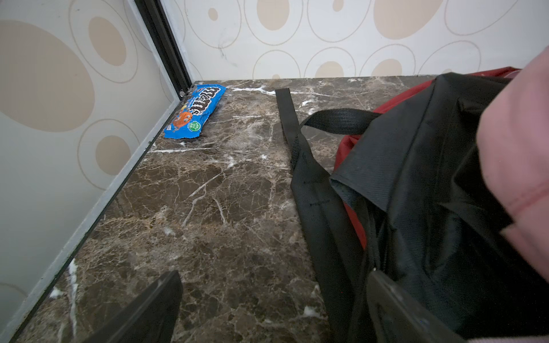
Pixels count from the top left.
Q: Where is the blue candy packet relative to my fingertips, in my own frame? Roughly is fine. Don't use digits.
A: twelve centimetres left, then three centimetres up, then twenty-four centimetres forward
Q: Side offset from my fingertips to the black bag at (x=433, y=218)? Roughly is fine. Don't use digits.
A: eleven centimetres right
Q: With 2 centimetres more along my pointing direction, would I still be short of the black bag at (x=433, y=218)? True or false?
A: true
